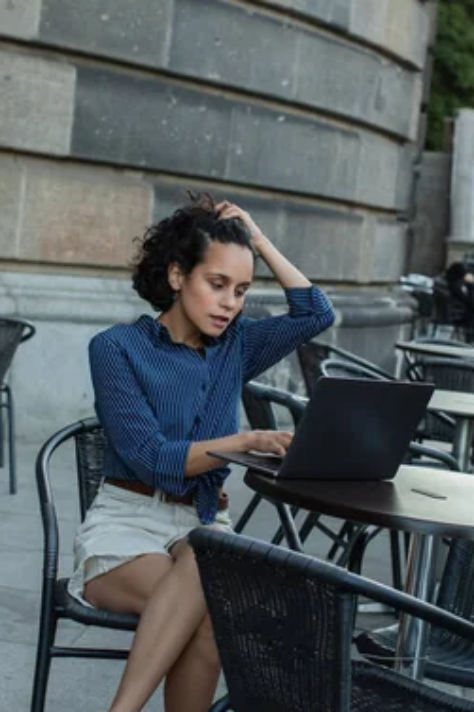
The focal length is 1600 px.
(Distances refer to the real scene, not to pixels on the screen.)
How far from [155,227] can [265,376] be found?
719 centimetres

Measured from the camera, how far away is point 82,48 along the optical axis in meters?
9.49

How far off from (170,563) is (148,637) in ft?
0.86

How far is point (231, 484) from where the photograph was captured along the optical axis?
8.80 metres

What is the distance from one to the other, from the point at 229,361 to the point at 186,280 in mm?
227

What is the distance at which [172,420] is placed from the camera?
145 inches

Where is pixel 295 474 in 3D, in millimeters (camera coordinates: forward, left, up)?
(3369, -123, -251)

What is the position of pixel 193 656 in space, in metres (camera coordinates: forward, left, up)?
(3.40, 0.09, -0.64)

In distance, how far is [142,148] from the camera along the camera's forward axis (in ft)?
32.7

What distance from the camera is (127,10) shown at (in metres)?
9.67

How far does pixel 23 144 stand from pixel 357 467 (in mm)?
6212

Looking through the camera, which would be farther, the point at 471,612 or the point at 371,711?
the point at 471,612

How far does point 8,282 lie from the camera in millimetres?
9352

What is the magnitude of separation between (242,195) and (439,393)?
4377 mm

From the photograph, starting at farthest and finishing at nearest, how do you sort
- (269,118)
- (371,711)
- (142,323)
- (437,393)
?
(269,118), (437,393), (142,323), (371,711)

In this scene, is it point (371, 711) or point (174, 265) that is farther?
point (174, 265)

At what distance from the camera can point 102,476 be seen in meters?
3.86

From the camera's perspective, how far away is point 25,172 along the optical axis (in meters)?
9.38

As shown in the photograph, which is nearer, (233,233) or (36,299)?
(233,233)

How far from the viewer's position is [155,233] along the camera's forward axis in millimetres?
3857

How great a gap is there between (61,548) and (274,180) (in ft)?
16.4

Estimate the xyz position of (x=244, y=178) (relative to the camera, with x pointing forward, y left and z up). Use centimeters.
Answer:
(1077, -5, 120)

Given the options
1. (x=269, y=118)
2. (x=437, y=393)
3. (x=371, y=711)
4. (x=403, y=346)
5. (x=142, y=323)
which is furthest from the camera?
(x=269, y=118)
